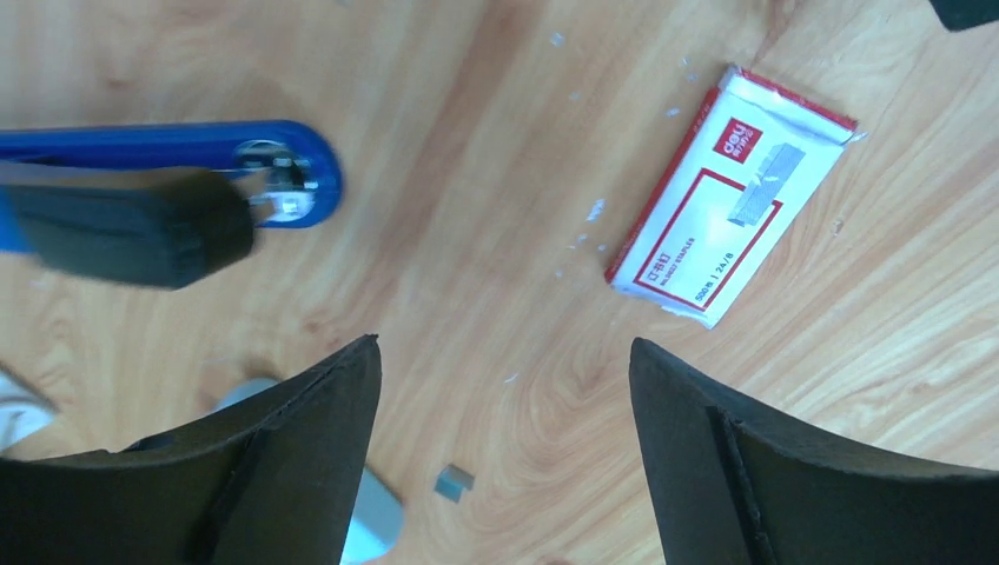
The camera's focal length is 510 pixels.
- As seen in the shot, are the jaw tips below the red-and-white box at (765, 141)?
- Yes.
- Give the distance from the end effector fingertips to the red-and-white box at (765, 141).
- The fingertips are 94 millimetres from the red-and-white box at (765, 141).
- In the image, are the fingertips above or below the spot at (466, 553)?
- The fingertips appear above the spot at (466, 553) in the image.
